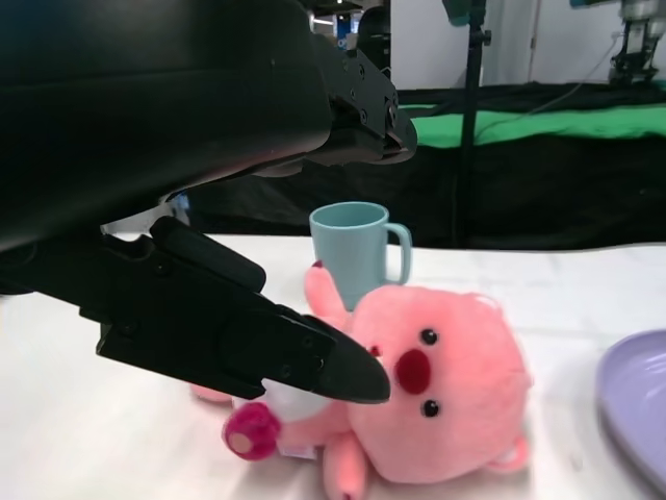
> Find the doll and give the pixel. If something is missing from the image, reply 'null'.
x=433, y=401
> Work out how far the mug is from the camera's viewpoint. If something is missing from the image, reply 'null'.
About 397 millimetres from the camera.
